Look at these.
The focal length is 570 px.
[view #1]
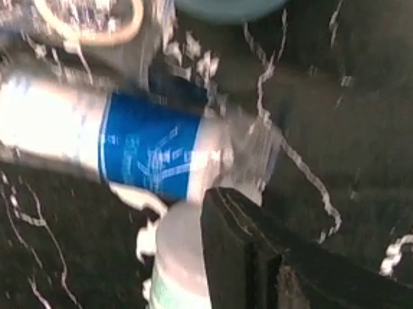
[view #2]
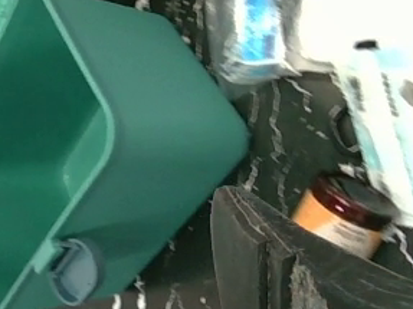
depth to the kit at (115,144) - 302 millimeters.
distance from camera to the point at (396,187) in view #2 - 312 millimeters.
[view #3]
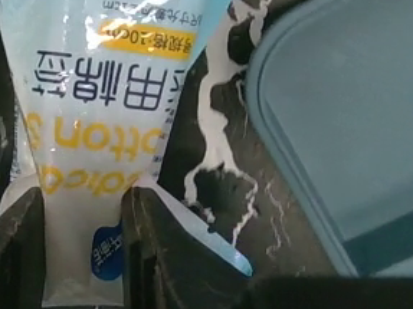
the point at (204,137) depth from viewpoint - 186 millimeters.
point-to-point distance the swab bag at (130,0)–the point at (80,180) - 42 millimeters.
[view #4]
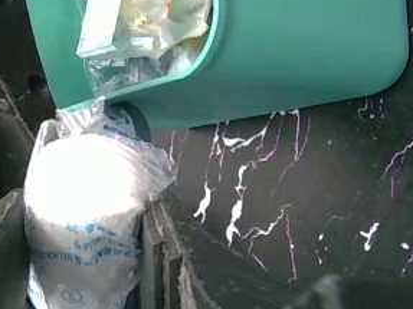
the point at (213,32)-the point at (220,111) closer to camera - The point at (213,32).
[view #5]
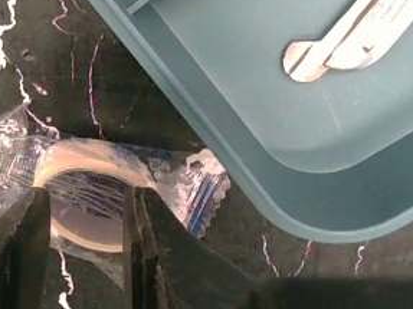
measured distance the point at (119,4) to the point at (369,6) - 63 millimeters.
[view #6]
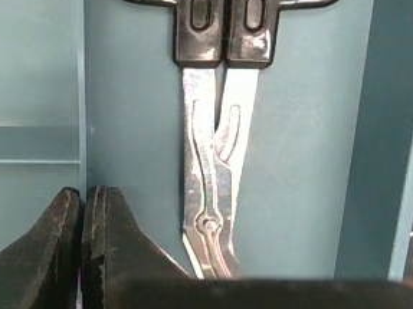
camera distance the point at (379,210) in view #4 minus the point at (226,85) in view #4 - 54 millimeters.
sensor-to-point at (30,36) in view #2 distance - 402 millimeters.
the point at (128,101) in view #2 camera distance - 316 millimeters.
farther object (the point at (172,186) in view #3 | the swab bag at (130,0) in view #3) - The point at (172,186) in view #3.
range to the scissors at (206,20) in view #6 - 139 millimeters.
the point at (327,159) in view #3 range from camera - 187 millimeters.
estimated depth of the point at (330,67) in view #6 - 151 millimeters.
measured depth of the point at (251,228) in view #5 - 173 millimeters.
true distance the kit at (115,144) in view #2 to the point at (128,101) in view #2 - 28 millimeters.
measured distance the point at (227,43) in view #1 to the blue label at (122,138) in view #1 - 49 millimeters.
